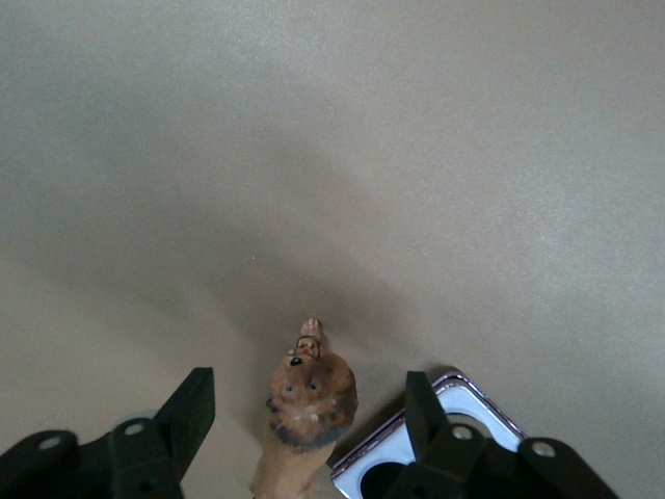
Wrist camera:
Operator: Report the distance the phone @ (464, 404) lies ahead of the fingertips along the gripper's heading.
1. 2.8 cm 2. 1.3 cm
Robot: 2
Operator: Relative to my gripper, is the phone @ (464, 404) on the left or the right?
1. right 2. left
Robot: 1
